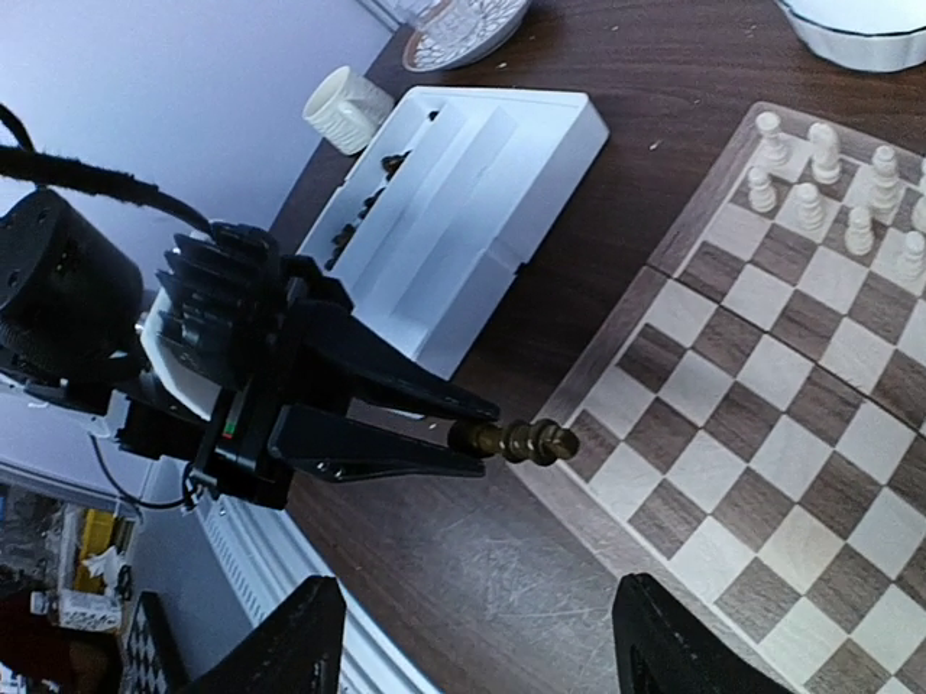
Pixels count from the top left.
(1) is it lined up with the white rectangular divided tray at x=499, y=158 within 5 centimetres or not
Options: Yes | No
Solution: No
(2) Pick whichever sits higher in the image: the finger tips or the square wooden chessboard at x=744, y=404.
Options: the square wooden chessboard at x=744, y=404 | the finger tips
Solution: the square wooden chessboard at x=744, y=404
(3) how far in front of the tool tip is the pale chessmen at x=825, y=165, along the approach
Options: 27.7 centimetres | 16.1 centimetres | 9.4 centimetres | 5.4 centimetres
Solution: 16.1 centimetres
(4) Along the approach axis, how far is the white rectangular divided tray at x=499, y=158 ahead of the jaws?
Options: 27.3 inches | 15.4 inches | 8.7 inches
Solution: 15.4 inches
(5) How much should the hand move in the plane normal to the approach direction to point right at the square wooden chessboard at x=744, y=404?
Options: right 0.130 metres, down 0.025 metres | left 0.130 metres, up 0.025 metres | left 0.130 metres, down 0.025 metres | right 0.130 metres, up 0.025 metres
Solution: right 0.130 metres, down 0.025 metres
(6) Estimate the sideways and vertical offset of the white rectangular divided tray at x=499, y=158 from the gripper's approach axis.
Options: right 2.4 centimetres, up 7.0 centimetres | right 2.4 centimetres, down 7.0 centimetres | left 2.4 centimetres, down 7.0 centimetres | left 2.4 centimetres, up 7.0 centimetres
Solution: right 2.4 centimetres, up 7.0 centimetres
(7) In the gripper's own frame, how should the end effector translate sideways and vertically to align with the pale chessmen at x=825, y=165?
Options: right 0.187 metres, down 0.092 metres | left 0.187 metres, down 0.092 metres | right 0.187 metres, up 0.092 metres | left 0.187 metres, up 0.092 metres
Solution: right 0.187 metres, up 0.092 metres
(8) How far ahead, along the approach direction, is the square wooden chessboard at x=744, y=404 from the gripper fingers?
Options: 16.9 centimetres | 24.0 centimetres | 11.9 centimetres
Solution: 11.9 centimetres
